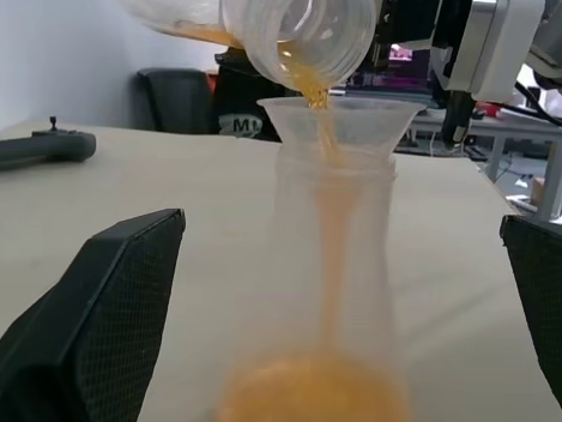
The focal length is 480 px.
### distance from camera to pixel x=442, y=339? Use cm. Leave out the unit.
29.6

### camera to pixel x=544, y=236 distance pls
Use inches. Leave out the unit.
3.2

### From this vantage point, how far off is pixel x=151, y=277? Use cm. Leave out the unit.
8.3

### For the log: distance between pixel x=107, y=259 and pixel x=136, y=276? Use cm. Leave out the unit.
0.6

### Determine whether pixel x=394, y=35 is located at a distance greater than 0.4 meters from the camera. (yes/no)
No

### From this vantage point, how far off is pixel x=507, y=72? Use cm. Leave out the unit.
19.3

